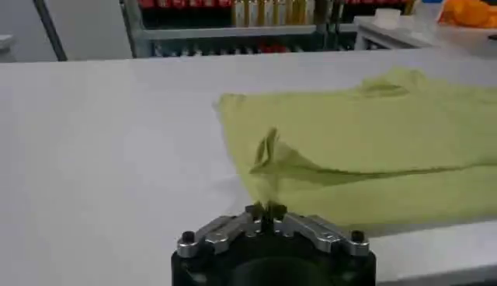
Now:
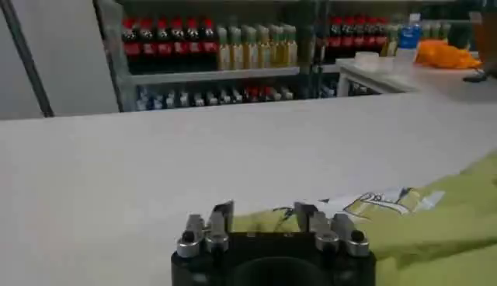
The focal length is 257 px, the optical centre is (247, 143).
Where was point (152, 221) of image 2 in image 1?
[171, 143]
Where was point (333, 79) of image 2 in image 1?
[350, 39]
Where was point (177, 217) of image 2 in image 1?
[193, 141]
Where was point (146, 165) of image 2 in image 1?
[164, 101]
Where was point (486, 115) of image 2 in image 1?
out of view
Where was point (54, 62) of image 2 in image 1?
[69, 16]
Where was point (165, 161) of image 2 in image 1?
[182, 99]
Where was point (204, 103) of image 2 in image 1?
hidden
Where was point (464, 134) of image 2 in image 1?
[475, 86]
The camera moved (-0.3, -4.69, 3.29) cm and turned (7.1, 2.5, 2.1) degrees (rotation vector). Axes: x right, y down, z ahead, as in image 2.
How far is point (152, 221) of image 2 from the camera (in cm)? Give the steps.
Match in image 1: (171, 143)
Lens distortion: small
With the camera's turn undone = (171, 143) rotated by (-7.1, -2.5, -2.1) degrees = (159, 178)
Disparity in y = 178 - 221 = -43 px
Pixels from centre = 178 - 143 = 35 px
Depth = (focal length × move down - pixels from centre × move ahead) / disparity = (257 × (-4.69) - 35 × 3.29) / (-43) = (-1205.33 - 115.15) / (-43) = -1320.48 / (-43) = 30.7 cm
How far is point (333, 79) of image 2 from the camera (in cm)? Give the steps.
Match in image 1: (350, 39)
Lens distortion: small
With the camera's turn undone = (350, 39) rotated by (-7.1, -2.5, -2.1) degrees = (330, 73)
Disparity in y = 73 - 79 = -6 px, too small to triangulate
Depth ≈ 155.2 cm
